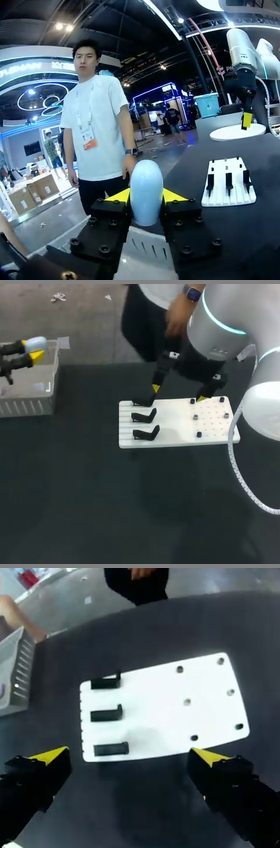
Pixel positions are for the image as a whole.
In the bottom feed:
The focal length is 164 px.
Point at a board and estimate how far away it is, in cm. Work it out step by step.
Location: (161, 706)
Edge pixels: (151, 666), (168, 755)
Size in pixels = sqrt((168 - 151)^2 + (755 - 666)^2) = 91 px
Actual size: about 15.8 cm
Distance from the camera = focal length * actual size / size in pixels = 164 * 15.8 / 91 = 28.5 cm
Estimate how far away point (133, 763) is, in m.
0.257
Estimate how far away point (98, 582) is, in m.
1.688
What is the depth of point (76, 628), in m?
0.395
